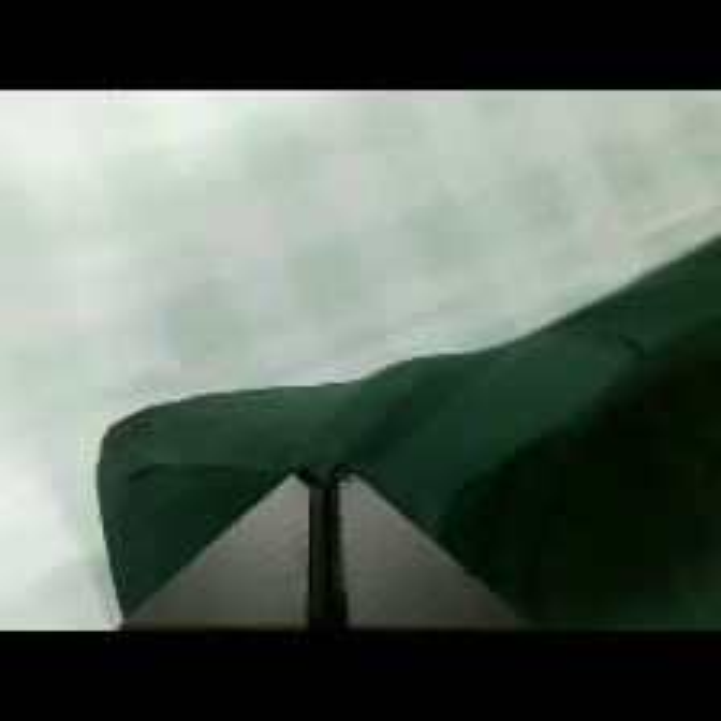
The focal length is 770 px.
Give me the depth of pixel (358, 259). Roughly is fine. Roughly 44 centimeters from the viewpoint.
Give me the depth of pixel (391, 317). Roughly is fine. Roughly 44 centimeters from the viewpoint.
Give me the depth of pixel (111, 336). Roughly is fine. Roughly 39 centimeters from the viewpoint.
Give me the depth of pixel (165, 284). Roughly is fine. Roughly 40 centimeters from the viewpoint.
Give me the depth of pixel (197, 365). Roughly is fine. Roughly 40 centimeters from the viewpoint.
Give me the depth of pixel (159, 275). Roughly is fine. Roughly 40 centimeters from the viewpoint.
